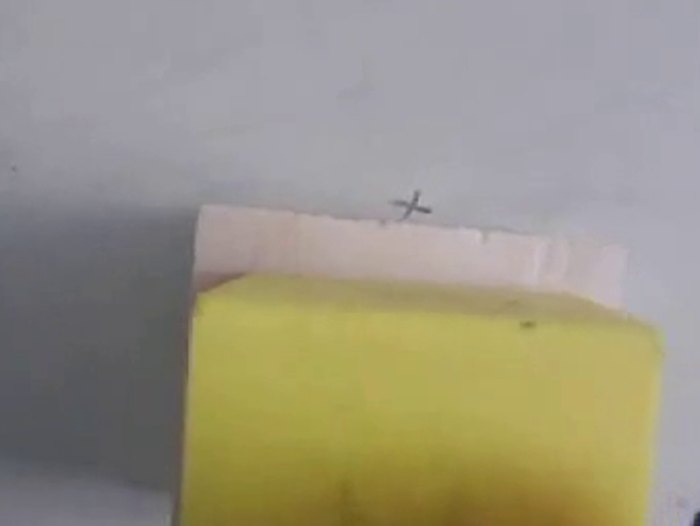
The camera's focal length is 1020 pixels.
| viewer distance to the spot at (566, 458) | 5.1in |
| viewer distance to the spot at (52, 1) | 10.5in |
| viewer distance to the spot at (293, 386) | 5.1in |
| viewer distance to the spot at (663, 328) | 10.4in |
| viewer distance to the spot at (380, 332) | 5.1in |
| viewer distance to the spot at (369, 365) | 5.1in |
